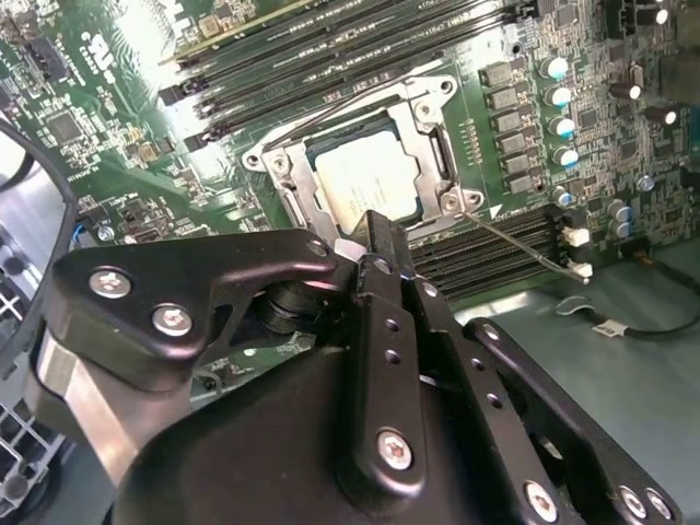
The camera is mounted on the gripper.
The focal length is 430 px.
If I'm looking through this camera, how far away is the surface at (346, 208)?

around 21.1 centimeters

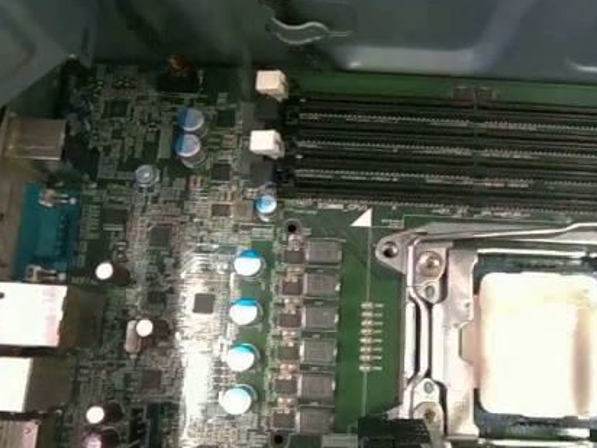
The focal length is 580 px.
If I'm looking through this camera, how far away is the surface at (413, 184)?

around 18.9 centimeters

